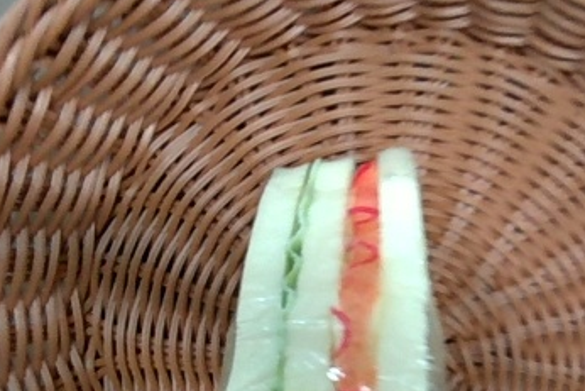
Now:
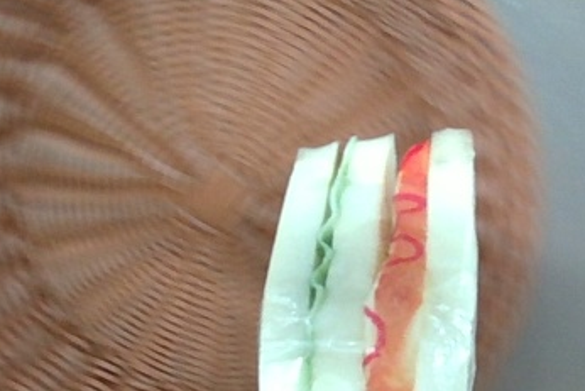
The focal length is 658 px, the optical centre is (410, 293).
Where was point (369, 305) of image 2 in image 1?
moved
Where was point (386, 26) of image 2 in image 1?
out of view
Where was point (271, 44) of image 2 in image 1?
[506, 164]
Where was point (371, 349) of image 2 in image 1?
moved
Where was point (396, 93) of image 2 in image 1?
out of view
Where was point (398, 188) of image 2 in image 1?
moved
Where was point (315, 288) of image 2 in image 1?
moved
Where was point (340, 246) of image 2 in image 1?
moved
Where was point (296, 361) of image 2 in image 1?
moved
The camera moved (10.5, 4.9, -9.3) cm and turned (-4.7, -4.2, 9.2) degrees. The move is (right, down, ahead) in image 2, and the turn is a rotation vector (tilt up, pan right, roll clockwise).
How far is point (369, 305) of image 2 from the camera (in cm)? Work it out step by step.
Match in image 1: it moved, so can't triangulate
Depth by eye ≈ 14.7 cm
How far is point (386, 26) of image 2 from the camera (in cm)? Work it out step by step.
Match in image 1: out of view, so can't triangulate
Depth by eye ≈ 29.8 cm
